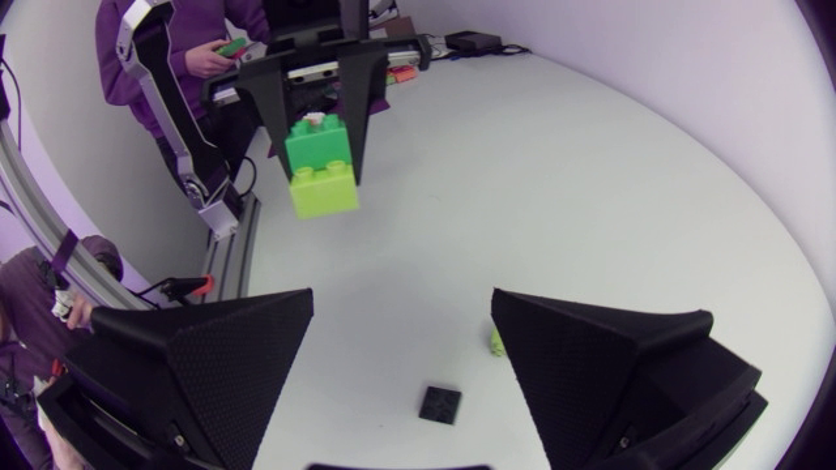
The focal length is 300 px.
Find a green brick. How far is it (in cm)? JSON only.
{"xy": [323, 189], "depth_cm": 13.6}
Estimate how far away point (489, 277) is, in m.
0.319
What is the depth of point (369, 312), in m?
0.326
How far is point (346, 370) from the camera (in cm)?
28.1
